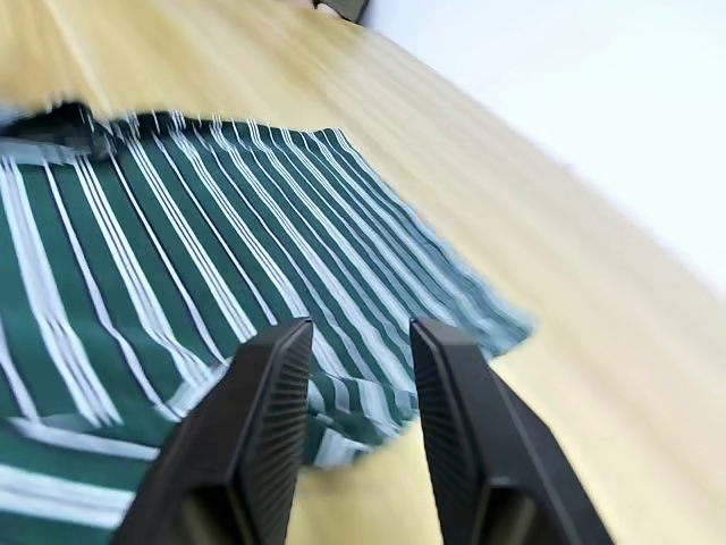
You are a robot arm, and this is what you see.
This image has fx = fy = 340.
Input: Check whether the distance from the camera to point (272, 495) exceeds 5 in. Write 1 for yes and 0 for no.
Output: 0
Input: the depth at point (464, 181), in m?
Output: 0.459 m
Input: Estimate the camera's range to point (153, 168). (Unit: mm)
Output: 228 mm
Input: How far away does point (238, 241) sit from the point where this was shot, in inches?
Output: 8.6 in
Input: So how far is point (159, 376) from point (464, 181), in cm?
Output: 42.4 cm
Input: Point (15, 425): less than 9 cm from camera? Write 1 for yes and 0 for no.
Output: 0
